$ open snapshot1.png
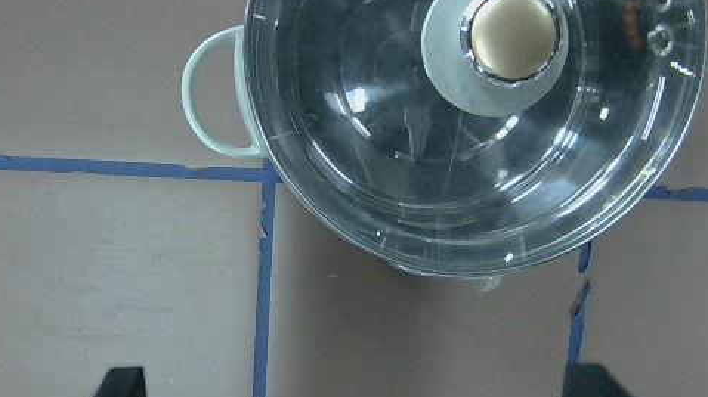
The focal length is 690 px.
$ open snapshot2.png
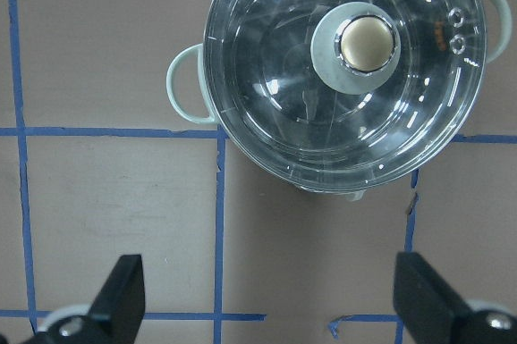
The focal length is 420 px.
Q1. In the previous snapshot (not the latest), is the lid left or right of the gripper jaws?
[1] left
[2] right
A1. [2] right

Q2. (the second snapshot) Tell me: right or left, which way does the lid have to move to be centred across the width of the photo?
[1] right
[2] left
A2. [2] left

